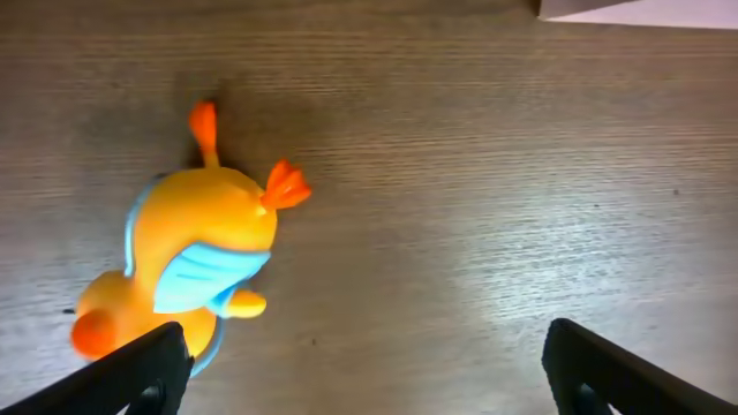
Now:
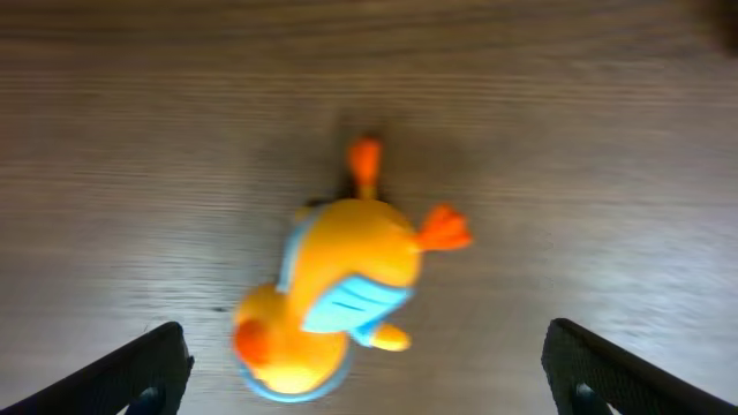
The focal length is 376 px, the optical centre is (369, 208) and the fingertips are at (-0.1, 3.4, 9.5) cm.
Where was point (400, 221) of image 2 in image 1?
[249, 186]
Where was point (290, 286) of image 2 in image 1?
[132, 267]
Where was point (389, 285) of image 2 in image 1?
[237, 250]
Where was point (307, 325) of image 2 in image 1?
[157, 306]
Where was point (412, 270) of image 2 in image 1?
[261, 232]
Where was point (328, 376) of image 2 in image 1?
[198, 359]
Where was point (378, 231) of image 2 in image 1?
[220, 195]
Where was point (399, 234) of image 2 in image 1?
[246, 198]
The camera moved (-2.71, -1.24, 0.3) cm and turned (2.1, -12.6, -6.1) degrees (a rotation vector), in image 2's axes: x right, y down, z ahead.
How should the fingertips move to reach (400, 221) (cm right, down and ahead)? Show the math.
In image 1: (249, 186)
Lens distortion: small
Without the rotation = (249, 186) rotated by (-2.1, 12.6, 6.1) degrees = (338, 193)
Disparity in x = 338 − 400 = -62 px
Pixels from centre = 338 − 369 = -31 px
Depth = (focal length × move right − pixels from centre × move ahead) / disparity = (376 × (-2.71) − (-31) × 0.3) / (-62) = (-1018.96 − (-9.3)) / (-62) = -1009.66 / (-62) = 16.3 cm
Right of the camera = (x − centre x) × depth / focal length = (400 − 369) × 16.3 / 376 = 1.3 cm
Down from the camera = (y − centre y) × depth / focal length = (221 − 208) × 16.3 / 376 = 0.6 cm
From the fingertips = (right, down, depth) − fingertips = (1.3, 0.6, 16.3) − (-0.1, 3.4, 9.5) = (1.4, -2.8, 6.8) cm
Would the fingertips close on that exact spot? no
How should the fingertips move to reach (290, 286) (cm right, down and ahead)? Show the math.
In image 1: (132, 267)
Lens distortion: small
Without the rotation = (132, 267) rotated by (-2.1, 12.6, 6.1) degrees = (229, 255)
Disparity in x = 229 − 290 = -61 px
Pixels from centre = 229 − 369 = -140 px
Depth = (focal length × move right − pixels from centre × move ahead) / disparity = (376 × (-2.71) − (-140) × 0.3) / (-61) = (-1018.96 − (-42)) / (-61) = -976.96 / (-61) = 16.0 cm
Right of the camera = (x − centre x) × depth / focal length = (290 − 369) × 16.0 / 376 = -3.4 cm
Down from the camera = (y − centre y) × depth / focal length = (286 − 208) × 16.0 / 376 = 3.3 cm
From the fingertips = (right, down, depth) − fingertips = (-3.4, 3.3, 16.0) − (-0.1, 3.4, 9.5) = (-3.3, -0.1, 6.5) cm
Would the fingertips close on that exact spot? no
